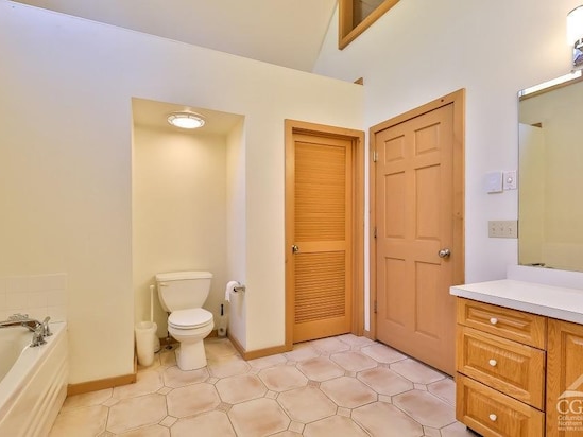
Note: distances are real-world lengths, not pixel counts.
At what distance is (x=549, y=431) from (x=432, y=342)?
1.09m

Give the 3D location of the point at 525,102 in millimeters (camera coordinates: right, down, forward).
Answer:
(1372, -686, 1847)

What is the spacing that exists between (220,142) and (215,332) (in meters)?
1.89

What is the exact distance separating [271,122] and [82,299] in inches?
76.3

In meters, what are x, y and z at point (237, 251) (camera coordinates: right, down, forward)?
(-0.49, 0.30, 2.69)

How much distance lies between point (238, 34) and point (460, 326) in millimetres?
3456

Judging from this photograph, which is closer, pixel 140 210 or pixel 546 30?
pixel 546 30

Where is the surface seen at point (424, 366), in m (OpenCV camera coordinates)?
(1.03, 1.16, 2.41)

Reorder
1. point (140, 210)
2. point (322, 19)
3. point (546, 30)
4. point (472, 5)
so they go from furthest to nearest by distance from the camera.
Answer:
point (322, 19) → point (140, 210) → point (472, 5) → point (546, 30)

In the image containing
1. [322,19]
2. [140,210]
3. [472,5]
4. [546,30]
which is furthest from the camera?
[322,19]

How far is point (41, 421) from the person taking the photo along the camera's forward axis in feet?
4.68

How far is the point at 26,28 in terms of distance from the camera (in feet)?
5.98

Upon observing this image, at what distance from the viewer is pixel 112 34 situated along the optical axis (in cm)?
203

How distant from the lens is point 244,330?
98.9 inches

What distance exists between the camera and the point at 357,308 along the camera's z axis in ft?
9.85

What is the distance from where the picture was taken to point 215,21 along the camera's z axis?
3.14 m

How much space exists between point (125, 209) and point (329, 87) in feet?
6.80

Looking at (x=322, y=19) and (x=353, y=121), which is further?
(x=322, y=19)

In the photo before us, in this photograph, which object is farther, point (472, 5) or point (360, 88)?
point (360, 88)

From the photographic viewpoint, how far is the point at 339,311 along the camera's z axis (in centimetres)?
301

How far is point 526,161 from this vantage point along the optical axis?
6.07ft

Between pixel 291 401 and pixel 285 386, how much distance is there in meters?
0.18

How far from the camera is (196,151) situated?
2.87 metres
